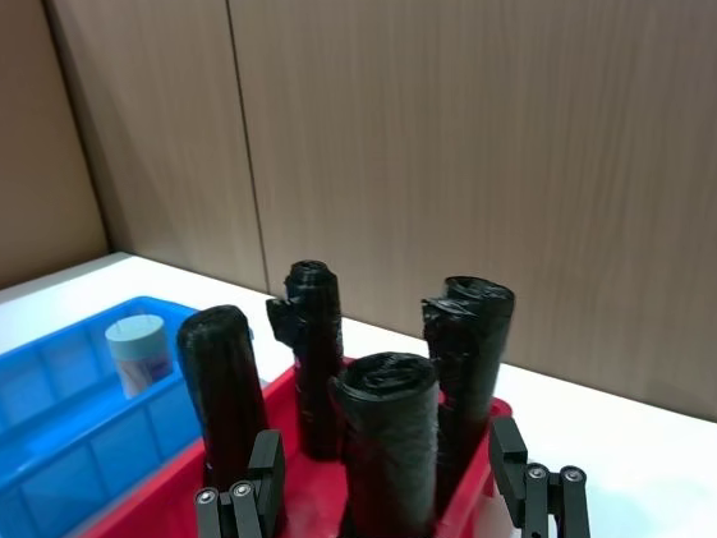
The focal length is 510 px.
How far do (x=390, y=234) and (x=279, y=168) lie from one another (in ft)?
0.574

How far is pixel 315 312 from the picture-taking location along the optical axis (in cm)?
35.9

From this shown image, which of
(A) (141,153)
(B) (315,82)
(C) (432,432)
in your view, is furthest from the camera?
(A) (141,153)

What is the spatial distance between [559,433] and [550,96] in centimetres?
28.8

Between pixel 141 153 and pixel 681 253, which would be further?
pixel 141 153

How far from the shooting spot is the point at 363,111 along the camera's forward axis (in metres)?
0.534

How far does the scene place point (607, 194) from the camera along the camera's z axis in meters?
0.416

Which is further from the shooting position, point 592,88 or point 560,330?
point 560,330

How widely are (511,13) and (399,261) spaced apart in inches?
10.62

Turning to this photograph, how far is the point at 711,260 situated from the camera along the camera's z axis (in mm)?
386

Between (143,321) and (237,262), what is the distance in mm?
283

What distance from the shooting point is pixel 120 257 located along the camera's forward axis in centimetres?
91.7

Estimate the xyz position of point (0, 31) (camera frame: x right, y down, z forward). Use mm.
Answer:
(-531, -353, 768)

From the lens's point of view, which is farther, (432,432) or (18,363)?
(18,363)

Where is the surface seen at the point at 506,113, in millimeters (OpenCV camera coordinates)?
(132, -138, 445)

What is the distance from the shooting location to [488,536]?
1.109 feet

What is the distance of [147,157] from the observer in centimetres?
79.4

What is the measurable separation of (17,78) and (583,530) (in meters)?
0.960

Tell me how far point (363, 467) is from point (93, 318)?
0.395m

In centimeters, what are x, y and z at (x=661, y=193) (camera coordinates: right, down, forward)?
(24.1, -6.0, 39.1)

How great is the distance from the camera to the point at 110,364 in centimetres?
53.8

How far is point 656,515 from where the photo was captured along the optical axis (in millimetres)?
341

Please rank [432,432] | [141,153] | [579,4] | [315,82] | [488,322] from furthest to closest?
1. [141,153]
2. [315,82]
3. [579,4]
4. [488,322]
5. [432,432]
